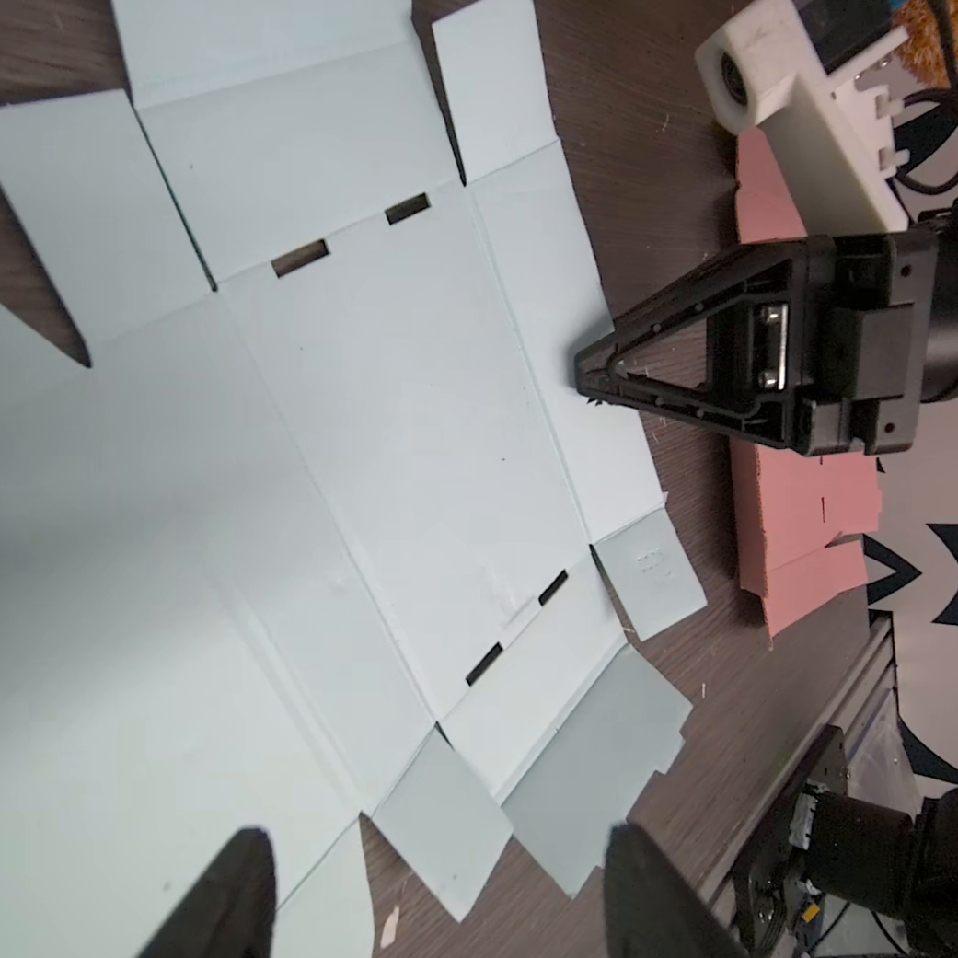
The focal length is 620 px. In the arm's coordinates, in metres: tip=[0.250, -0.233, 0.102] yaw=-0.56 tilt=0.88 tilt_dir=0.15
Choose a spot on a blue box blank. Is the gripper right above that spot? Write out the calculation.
Blue box blank: pixel (5, 559)
Going straight down, the gripper lands at: (193, 739)
Gap right in the image ~ -0.042 m
Gap up in the image ~ 0.044 m
Image right, in the arm's axes = (cos(yaw), sin(yaw)) = (cos(-0.56), sin(-0.56)) = (0.847, -0.531)
Image up, in the arm's axes = (-sin(yaw), cos(yaw)) = (0.531, 0.847)
Move = gap right * image right + gap up * image up = -0.042 * (0.847, -0.531) + 0.044 * (0.531, 0.847) = (-0.012, 0.060) m
Target = tip + move = (0.250, -0.233) + (-0.012, 0.060) = (0.238, -0.173) m
Length of the move = sqrt((-0.012)**2 + 0.060**2) = 0.061 m
Lined up (within 0.02 m)? 0.061 >= 0.02, so no
